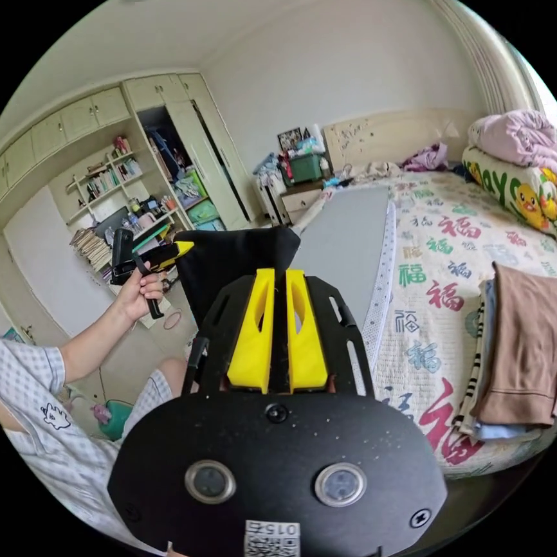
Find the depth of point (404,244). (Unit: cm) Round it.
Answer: 84 cm.
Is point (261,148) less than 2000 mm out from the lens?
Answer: No.
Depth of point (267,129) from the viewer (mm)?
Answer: 2660 mm.
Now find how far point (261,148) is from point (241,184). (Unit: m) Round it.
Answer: 0.85 m.
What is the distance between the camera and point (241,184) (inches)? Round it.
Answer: 135 in.
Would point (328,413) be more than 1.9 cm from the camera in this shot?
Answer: Yes.
